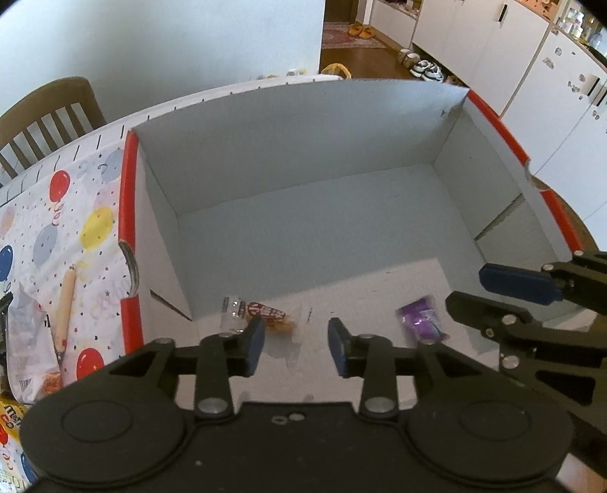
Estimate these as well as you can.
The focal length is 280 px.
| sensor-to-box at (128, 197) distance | 5 inches |
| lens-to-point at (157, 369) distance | 3 inches |
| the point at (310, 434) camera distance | 2 inches |
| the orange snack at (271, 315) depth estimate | 8 inches |
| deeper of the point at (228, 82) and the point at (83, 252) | The point at (228, 82) |
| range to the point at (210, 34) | 27 inches |
